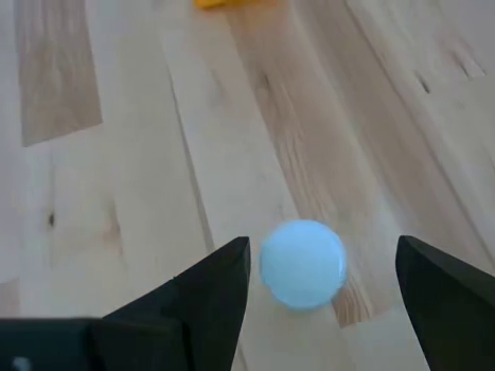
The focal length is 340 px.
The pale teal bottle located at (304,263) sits 10.4 cm from the camera.
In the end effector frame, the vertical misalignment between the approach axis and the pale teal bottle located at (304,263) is 0.1 cm down.
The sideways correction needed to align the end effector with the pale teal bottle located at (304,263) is 0.7 cm to the left.
